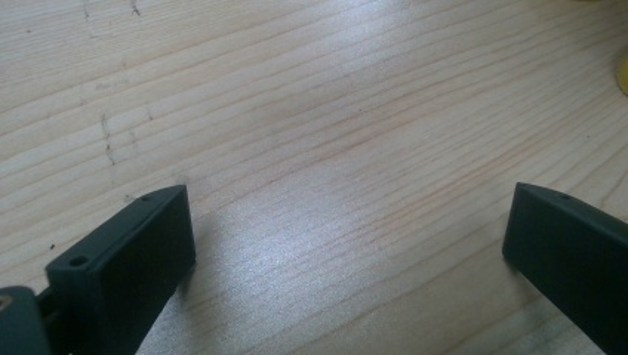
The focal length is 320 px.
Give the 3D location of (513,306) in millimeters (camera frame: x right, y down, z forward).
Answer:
(58, 38, 93)

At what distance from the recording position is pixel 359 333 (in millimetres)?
89

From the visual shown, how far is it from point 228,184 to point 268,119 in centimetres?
2.9

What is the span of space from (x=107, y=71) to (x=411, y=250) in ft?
0.444

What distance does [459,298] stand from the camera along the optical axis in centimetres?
9.3

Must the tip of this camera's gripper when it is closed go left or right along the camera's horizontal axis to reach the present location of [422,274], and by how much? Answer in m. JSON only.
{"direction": "right", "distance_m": 0.023}

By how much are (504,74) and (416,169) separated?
0.061 m

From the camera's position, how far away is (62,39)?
13.8cm

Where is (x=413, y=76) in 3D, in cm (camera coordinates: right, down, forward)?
(4.0, -4.1, 13.0)

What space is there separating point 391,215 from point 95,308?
0.080 metres

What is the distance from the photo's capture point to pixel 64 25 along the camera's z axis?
0.464 ft

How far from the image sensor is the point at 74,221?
102mm

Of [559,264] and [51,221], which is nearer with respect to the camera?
[559,264]

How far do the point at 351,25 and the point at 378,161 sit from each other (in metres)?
0.069

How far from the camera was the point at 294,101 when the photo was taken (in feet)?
0.405

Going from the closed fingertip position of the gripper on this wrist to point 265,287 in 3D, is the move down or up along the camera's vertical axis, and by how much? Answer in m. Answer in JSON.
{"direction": "down", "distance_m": 0.025}

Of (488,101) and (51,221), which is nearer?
(51,221)

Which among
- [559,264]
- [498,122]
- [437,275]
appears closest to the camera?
[559,264]

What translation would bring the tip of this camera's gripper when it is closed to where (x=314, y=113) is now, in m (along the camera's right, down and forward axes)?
(-0.010, -0.032, 0.008)

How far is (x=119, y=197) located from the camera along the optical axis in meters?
0.106

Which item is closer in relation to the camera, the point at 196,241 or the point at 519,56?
the point at 196,241

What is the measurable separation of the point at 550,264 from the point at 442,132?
5.8cm

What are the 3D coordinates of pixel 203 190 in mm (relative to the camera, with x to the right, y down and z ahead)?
(-37, 4, 107)

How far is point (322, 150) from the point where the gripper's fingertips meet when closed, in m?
0.019

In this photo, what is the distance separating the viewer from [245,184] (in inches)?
4.27

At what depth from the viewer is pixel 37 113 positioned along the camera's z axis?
12.1 centimetres

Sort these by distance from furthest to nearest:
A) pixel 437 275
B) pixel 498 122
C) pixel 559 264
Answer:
pixel 498 122, pixel 437 275, pixel 559 264
